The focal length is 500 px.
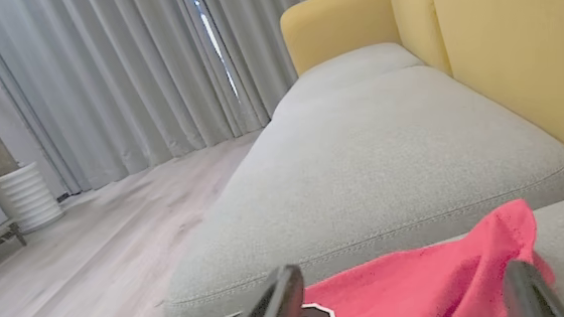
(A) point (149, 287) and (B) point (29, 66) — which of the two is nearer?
(A) point (149, 287)

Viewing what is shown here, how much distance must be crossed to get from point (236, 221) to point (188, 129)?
322.4cm

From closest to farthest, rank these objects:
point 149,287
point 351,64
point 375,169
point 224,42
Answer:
point 375,169
point 149,287
point 351,64
point 224,42

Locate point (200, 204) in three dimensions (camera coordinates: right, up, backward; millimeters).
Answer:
(-355, -215, -2363)

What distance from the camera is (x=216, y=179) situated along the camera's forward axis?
8.973 ft

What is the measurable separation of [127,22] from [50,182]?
127.1cm

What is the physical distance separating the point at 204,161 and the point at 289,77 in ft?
2.810

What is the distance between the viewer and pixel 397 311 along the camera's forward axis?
0.262 meters

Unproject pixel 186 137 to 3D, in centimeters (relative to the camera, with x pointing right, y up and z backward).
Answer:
(-65.8, 13.5, -387.4)

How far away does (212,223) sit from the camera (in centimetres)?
75.2

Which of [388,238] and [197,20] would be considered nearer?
[388,238]

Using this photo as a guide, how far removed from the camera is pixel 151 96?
3.840 m

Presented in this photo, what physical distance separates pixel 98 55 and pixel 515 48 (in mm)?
3425

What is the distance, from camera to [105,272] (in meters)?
1.994

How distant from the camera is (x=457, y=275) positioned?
0.819 feet

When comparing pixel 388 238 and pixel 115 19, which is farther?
pixel 115 19

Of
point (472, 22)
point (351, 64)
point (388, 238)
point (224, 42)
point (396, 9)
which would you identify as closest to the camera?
point (388, 238)

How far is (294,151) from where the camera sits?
0.911 metres

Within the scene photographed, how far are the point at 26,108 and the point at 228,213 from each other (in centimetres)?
360.7

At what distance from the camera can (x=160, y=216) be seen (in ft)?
8.017

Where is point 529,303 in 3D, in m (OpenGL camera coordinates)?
(0.045, -0.026, -0.082)

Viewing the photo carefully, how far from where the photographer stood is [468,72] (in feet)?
3.947

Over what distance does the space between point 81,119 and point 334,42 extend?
2.067 metres
